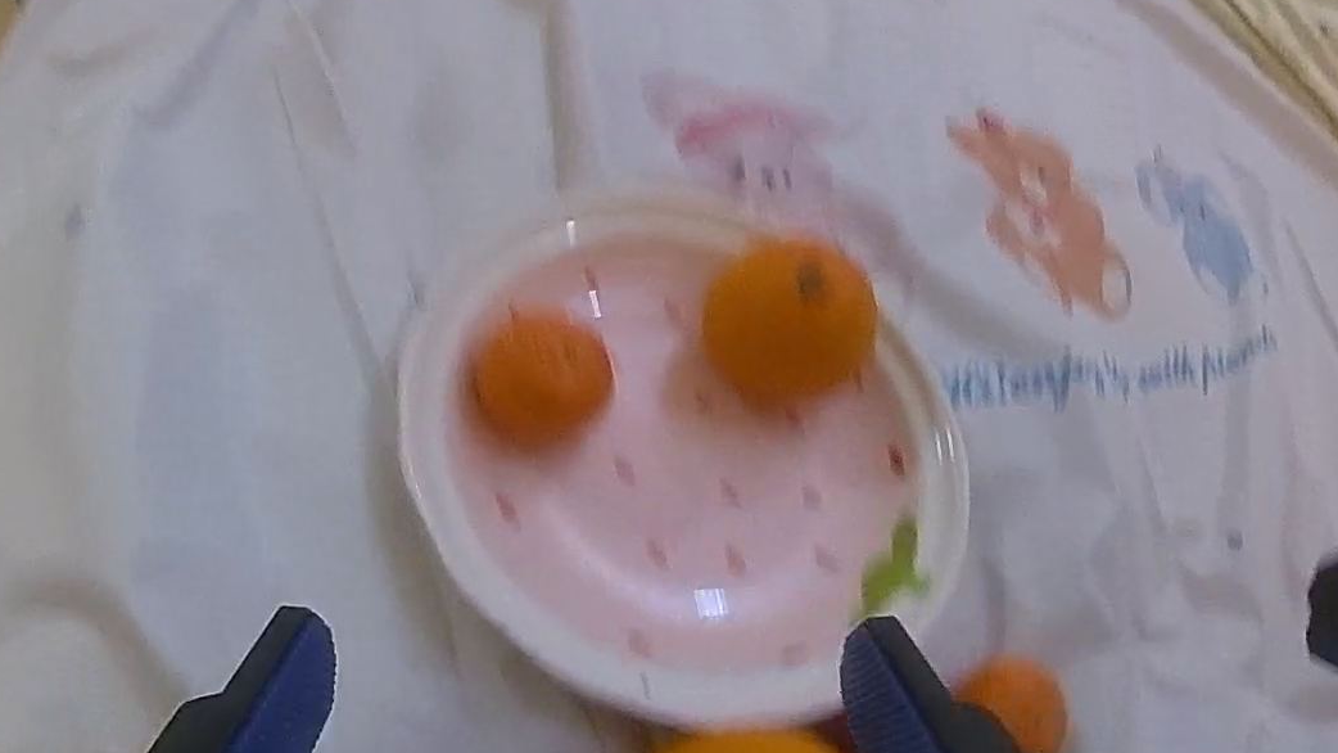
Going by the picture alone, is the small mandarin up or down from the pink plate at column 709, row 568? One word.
up
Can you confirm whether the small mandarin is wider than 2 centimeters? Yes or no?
yes
